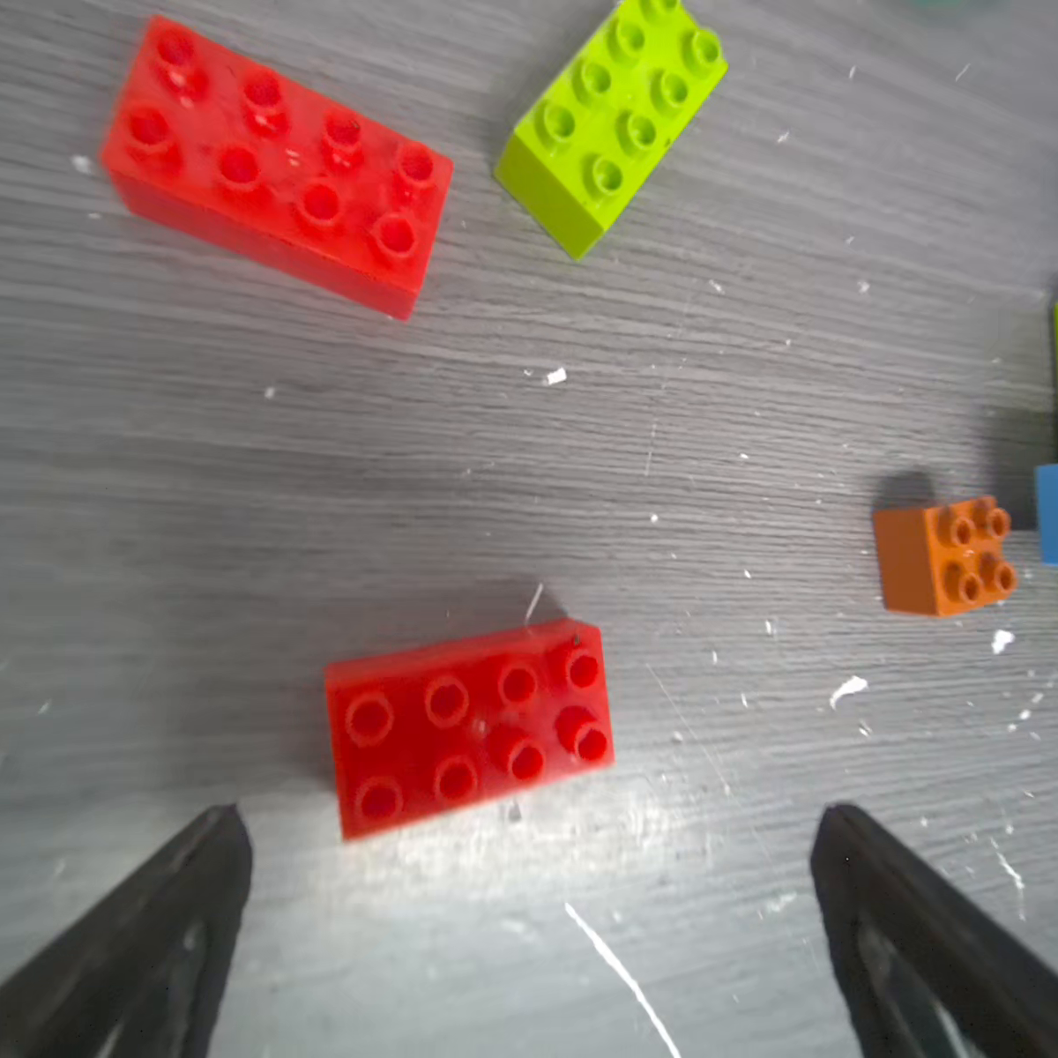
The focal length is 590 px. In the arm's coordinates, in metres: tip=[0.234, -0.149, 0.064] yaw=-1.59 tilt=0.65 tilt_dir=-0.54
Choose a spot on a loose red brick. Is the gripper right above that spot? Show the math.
Loose red brick: at (470, 727)
Where the gripper would land: (469, 779)
Offset right in the picture: about 0.001 m
Offset up in the picture: about 0.010 m
Picture right, in the arm's axes = (cos(yaw), sin(yaw)) = (cos(-1.59), sin(-1.59)) = (-0.019, -1.000)
Picture up, in the arm's axes = (-sin(yaw), cos(yaw)) = (1.000, -0.019)
Move = offset right * picture right + offset up * picture up = 0.001 * (-0.019, -1.000) + 0.010 * (1.000, -0.019) = (0.010, -0.001) m
Goal = tip + move = (0.234, -0.149) + (0.010, -0.001) = (0.244, -0.150) m
Length of the move = sqrt(0.010^2 + (-0.001)^2) = 0.010 m
Lined up (within 0.02 m)? 0.010 < 0.02, so yes
